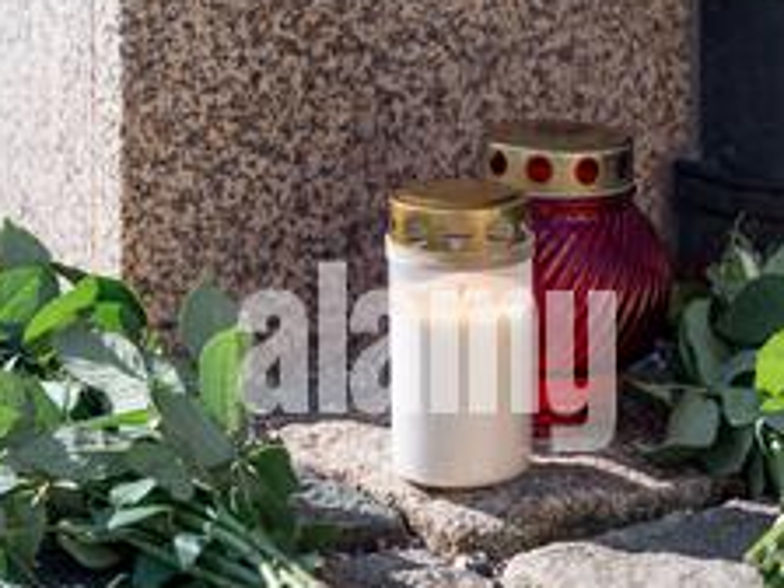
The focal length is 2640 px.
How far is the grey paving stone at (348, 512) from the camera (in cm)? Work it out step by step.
Edge pixels: (300, 508), (408, 533)
True size ≈ 11.9 cm
Size in the image = √((408 - 300)² + (533 - 508)²) = 111 px
Distance = focal length × true size / size in the image = 2640 × 11.9 / 111 = 283.0 cm
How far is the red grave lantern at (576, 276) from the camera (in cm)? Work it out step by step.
Edge pixels: (543, 120), (606, 445)
True size ≈ 38.5 cm
Size in the image = √((606 - 543)² + (445 - 120)²) = 331 px
Distance = focal length × true size / size in the image = 2640 × 38.5 / 331 = 307.1 cm
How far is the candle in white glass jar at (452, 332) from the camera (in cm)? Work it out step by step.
Edge pixels: (458, 179), (466, 489)
True size ≈ 33.4 cm
Size in the image = √((466 - 458)² + (489 - 179)²) = 310 px
Distance = focal length × true size / size in the image = 2640 × 33.4 / 310 = 284.4 cm
